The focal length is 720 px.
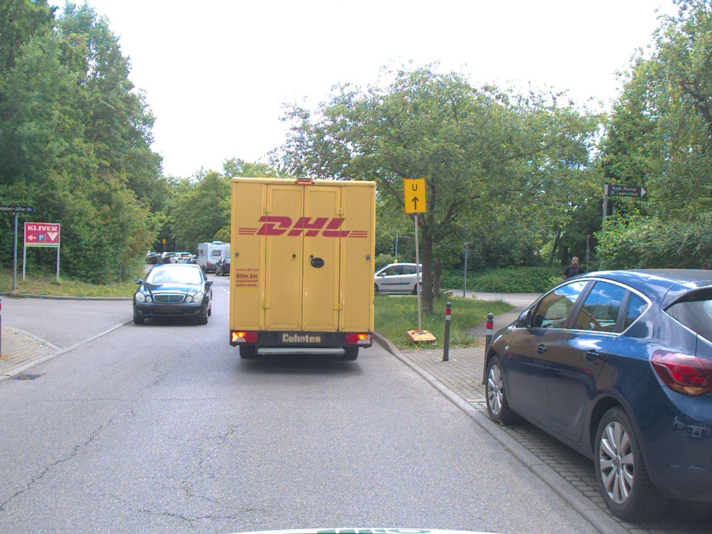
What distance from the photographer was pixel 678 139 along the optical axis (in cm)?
1565

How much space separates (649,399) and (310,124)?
52.1 ft

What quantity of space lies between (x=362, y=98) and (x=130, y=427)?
37.0ft

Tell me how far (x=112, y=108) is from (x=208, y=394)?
95.6ft

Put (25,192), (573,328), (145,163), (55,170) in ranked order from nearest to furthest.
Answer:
1. (573,328)
2. (25,192)
3. (55,170)
4. (145,163)

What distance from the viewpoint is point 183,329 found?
16388 mm

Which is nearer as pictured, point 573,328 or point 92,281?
point 573,328

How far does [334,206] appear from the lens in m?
10.1

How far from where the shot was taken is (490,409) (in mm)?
7613

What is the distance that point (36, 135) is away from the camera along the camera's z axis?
83.9 ft

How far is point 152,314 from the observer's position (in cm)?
1735

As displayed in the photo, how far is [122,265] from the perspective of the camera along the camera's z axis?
33077 mm

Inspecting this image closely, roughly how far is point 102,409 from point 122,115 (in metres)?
29.5

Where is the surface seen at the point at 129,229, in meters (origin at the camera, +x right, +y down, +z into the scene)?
(-9.47, -1.49, 29.81)

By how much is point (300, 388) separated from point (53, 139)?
21.9 m

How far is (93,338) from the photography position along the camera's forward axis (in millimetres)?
13941

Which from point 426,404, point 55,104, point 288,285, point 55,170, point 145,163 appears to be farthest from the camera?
point 145,163

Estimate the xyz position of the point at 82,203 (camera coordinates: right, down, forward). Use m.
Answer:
(-10.57, -2.33, 27.45)

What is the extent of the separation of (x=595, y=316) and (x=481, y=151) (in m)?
12.0

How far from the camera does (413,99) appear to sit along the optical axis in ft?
55.5

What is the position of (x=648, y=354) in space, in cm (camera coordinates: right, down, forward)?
(173, 50, 431)

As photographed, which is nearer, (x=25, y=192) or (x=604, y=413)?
(x=604, y=413)

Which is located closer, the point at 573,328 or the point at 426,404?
the point at 573,328
